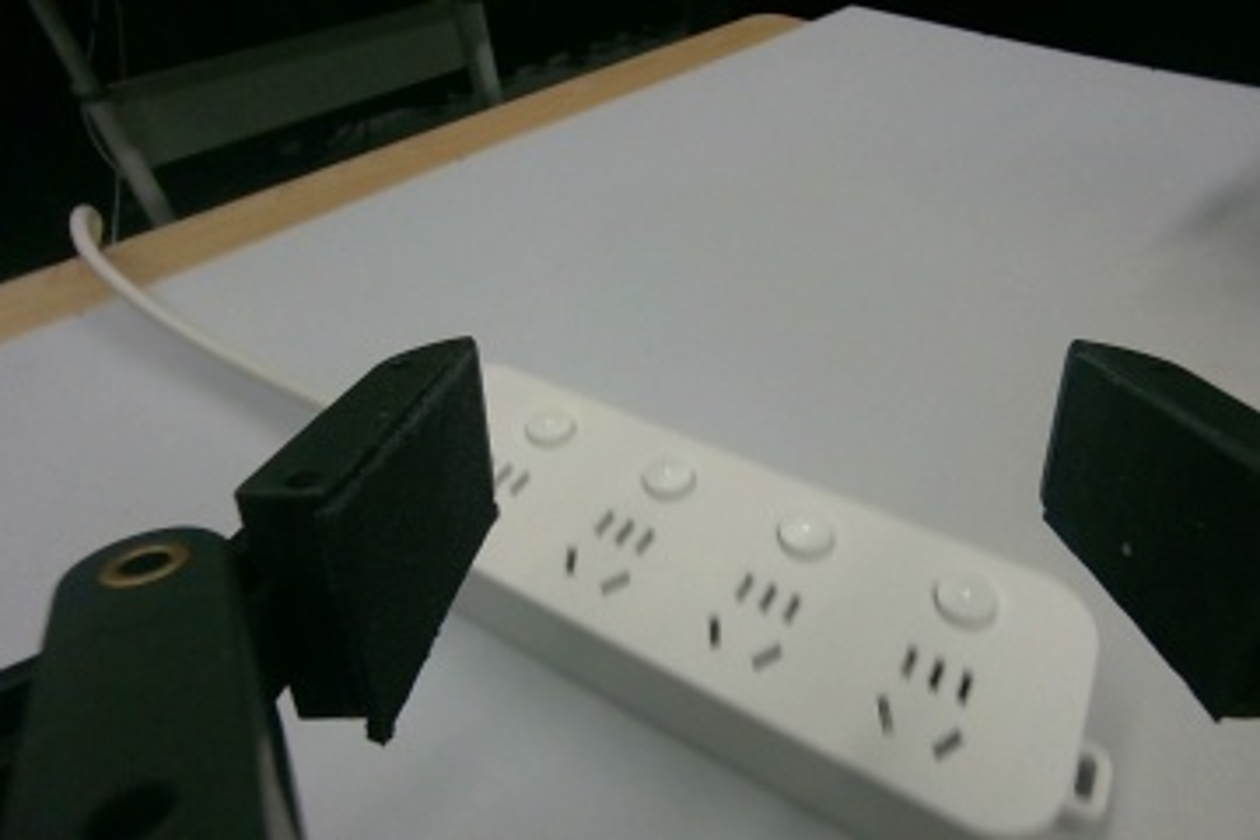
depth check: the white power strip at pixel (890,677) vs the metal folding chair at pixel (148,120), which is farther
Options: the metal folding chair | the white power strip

the metal folding chair

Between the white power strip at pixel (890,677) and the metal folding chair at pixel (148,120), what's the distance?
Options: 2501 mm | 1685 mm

1685 mm

